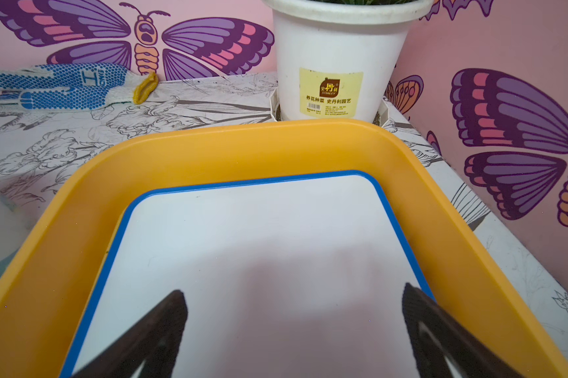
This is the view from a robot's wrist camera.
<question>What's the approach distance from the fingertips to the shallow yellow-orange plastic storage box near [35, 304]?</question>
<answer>1.1 centimetres</answer>
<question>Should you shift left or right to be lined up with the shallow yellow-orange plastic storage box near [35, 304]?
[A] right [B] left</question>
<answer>B</answer>
